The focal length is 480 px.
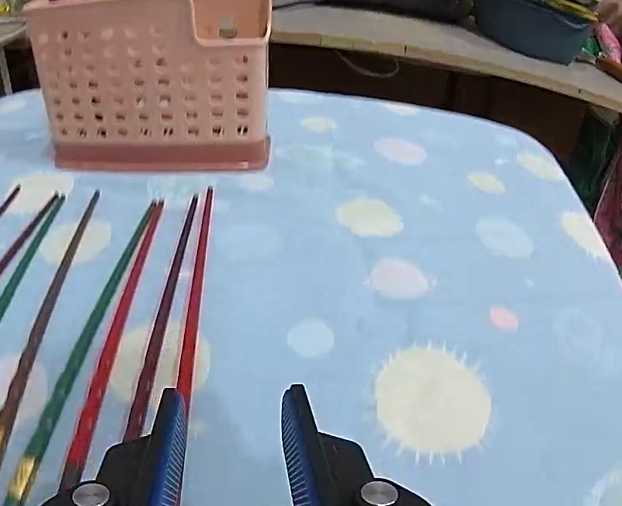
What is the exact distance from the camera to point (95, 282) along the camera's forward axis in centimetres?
26.8

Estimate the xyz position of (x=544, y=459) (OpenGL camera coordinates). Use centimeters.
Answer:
(12.0, -9.8, -20.3)

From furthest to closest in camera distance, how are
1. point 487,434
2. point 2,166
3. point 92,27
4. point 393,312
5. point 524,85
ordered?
1. point 524,85
2. point 2,166
3. point 92,27
4. point 393,312
5. point 487,434

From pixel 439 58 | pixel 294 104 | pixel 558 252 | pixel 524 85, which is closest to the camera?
pixel 558 252

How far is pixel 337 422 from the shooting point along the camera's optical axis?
0.214 metres

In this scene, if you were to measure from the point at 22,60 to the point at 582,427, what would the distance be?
917 millimetres

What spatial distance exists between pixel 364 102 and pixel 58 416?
0.431 m

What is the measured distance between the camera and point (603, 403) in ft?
0.753

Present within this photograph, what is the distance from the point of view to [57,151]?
1.210 feet

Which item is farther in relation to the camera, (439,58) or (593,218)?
(593,218)

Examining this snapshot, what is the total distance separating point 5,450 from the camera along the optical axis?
177 mm

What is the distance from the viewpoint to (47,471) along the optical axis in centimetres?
17.5

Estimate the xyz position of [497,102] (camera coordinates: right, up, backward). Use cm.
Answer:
(33.1, 26.0, -76.9)

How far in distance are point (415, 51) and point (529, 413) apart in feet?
1.773

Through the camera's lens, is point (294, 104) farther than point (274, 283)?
Yes

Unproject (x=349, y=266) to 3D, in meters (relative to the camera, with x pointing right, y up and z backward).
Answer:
(0.024, -0.008, -0.297)

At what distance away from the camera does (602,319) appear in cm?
28.2

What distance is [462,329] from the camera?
0.264m

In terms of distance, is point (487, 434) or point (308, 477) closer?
point (308, 477)

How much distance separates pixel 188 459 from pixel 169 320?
0.276 ft

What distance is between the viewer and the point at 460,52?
64.2cm

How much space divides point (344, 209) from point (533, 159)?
0.800ft

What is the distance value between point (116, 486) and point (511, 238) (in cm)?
32.6
